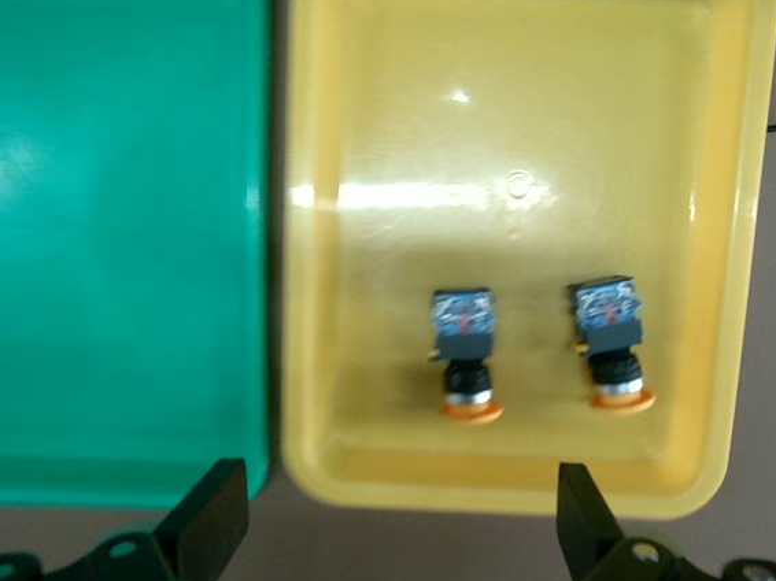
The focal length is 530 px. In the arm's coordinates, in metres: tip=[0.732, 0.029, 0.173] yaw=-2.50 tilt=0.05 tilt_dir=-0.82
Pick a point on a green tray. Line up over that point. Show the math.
Green tray: at (135, 54)
Spot straight below the gripper: (424, 359)
Offset right in the image: about -0.171 m
Offset up in the image: about 0.189 m
Image right, in the arm's axes = (cos(yaw), sin(yaw)) = (cos(-2.50), sin(-2.50)) = (-0.801, -0.598)
Image up, in the arm's axes = (-sin(yaw), cos(yaw)) = (0.598, -0.801)
Move = offset right * image right + offset up * image up = -0.171 * (-0.801, -0.598) + 0.189 * (0.598, -0.801) = (0.250, -0.049) m
Goal = tip + move = (0.732, 0.029) + (0.250, -0.049) = (0.982, -0.020) m
Distance to move = sqrt(0.250^2 + (-0.049)^2) = 0.255 m
Lined up before the move (within 0.02 m)? 0.255 >= 0.02, so no
